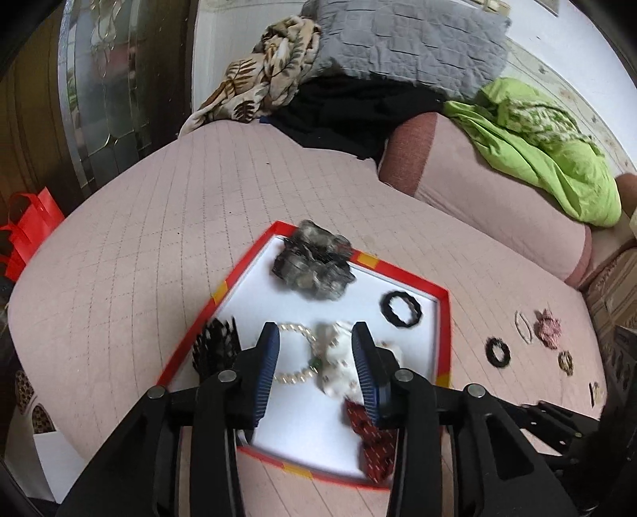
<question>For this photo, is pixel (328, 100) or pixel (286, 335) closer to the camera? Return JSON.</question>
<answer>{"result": "pixel (286, 335)"}</answer>
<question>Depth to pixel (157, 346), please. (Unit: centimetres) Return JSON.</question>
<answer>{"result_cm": 21.0}</answer>
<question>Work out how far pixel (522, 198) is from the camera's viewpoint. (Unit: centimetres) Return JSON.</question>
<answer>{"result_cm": 45.4}</answer>
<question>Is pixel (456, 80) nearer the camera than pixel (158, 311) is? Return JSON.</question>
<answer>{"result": false}</answer>
